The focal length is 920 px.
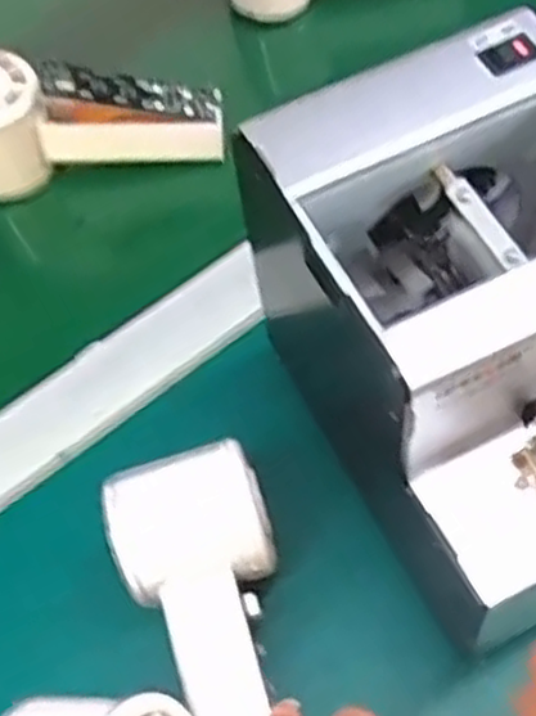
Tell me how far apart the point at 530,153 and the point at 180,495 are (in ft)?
0.628

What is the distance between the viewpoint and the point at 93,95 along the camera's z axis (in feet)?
1.630

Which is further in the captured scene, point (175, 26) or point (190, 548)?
point (175, 26)

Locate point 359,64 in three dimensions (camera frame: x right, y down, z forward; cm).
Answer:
(6.2, -19.7, 63.7)

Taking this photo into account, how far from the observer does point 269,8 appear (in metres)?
0.607

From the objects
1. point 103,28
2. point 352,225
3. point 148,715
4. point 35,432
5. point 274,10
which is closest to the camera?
point 148,715

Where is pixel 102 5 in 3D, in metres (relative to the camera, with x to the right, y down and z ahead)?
(-0.161, -0.343, 0.951)

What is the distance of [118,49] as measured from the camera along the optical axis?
0.968 metres

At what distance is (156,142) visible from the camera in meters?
0.521

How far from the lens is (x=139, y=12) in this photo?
96.2 centimetres

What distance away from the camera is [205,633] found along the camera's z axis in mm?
350

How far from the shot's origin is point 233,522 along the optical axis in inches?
14.15

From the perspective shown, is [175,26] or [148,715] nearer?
[148,715]

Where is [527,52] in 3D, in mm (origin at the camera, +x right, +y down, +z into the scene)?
(94, -110, 336)

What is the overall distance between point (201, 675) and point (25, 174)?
0.312 meters

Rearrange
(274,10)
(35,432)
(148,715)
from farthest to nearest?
1. (274,10)
2. (35,432)
3. (148,715)

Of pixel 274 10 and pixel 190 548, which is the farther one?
pixel 274 10

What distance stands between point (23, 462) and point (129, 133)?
0.631ft

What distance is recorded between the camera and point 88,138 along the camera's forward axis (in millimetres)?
521

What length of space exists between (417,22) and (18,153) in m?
0.274

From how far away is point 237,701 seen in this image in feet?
1.110

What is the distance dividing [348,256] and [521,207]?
8.0 cm
